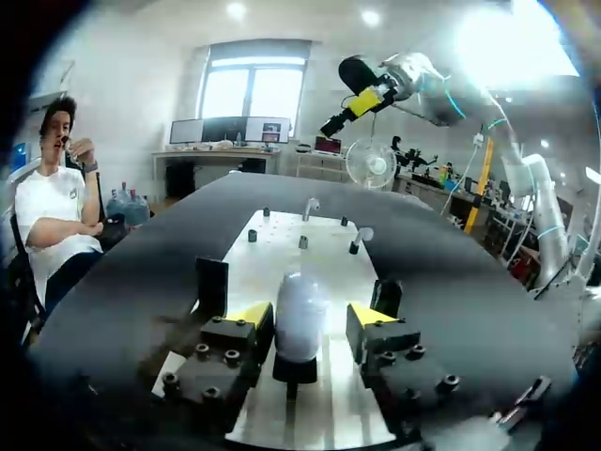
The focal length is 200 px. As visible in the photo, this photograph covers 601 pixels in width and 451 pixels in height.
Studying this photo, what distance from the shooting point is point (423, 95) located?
0.303 meters

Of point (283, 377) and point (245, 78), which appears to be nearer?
point (283, 377)

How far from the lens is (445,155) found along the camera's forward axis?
8.147 ft

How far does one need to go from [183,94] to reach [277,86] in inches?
59.06

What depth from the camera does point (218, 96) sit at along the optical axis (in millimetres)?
2259

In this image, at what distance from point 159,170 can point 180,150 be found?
23.82 inches

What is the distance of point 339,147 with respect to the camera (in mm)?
2448

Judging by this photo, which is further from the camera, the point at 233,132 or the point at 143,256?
the point at 233,132

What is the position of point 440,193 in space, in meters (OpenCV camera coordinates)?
(1.074, -0.301, 1.337)

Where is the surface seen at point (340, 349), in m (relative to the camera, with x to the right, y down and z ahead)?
(0.020, 0.079, 0.111)

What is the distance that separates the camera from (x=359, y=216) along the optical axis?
0.372 m

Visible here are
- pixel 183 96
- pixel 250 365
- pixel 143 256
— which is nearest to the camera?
pixel 250 365

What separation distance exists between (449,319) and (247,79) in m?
3.239

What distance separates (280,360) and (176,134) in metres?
3.054

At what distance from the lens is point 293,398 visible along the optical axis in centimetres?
7.6

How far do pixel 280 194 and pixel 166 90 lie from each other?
293.5 centimetres

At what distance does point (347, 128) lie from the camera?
247.2 cm

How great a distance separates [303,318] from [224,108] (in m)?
3.189

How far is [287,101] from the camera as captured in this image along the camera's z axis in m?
2.351

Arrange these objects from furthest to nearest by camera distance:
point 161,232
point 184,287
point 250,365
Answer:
point 161,232
point 184,287
point 250,365

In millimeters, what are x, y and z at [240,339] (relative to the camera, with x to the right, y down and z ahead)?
(-26, 42, 64)

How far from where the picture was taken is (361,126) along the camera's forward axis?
96.69 inches

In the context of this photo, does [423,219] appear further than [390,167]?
No
